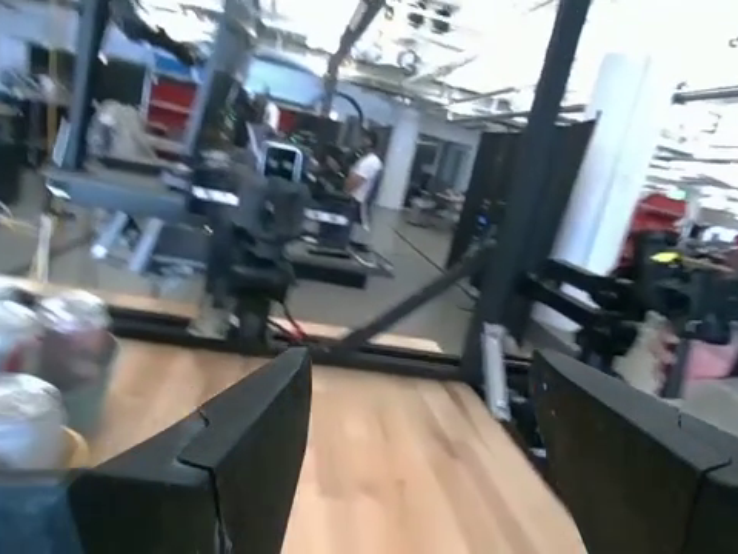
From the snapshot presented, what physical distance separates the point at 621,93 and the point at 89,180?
158.29 inches

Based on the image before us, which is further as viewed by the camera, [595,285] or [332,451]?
[595,285]

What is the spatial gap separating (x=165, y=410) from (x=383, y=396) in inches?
11.51

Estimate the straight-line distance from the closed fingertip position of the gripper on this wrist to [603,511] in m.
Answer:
0.044

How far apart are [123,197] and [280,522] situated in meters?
1.144

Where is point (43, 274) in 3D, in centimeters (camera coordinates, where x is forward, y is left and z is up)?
(120.3, 78.3, 0.5)

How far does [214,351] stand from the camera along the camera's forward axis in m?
0.727

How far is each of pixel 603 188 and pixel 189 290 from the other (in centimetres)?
330.0

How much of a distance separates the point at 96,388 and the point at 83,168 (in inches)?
34.42

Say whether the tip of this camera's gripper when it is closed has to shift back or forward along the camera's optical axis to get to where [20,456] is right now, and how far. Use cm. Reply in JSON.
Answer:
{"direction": "forward", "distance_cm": 18.5}

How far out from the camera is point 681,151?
16.979 ft

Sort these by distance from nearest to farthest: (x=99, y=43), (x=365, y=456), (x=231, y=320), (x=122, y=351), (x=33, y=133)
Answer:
(x=365, y=456), (x=122, y=351), (x=231, y=320), (x=99, y=43), (x=33, y=133)

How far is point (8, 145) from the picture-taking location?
445.7cm

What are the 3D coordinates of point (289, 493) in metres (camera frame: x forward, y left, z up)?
(0.088, 0.014, -0.039)

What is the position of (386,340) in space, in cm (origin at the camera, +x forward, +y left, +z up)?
(91.5, -3.2, -11.7)

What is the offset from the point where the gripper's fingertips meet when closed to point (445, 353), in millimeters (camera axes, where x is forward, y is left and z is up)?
(765, -122, -114)

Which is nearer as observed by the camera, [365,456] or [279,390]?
[279,390]

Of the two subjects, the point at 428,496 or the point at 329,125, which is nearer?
the point at 428,496

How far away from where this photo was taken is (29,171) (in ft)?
15.869

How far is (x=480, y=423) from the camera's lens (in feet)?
2.260

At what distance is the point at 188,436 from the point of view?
0.219 ft

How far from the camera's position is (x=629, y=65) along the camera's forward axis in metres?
3.856

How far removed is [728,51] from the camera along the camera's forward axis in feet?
14.655

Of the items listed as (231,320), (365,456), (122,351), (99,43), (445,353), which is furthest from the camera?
(99,43)

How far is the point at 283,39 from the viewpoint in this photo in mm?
5056

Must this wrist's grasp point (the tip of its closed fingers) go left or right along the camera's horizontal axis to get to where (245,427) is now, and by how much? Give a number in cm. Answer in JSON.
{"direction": "left", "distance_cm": 2.9}

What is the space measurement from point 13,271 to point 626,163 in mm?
4484
